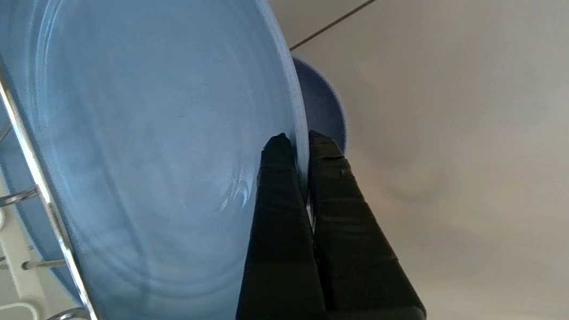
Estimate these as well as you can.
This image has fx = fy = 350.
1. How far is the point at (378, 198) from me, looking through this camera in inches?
13.6
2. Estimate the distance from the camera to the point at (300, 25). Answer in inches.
14.0
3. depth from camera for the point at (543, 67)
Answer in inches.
9.4
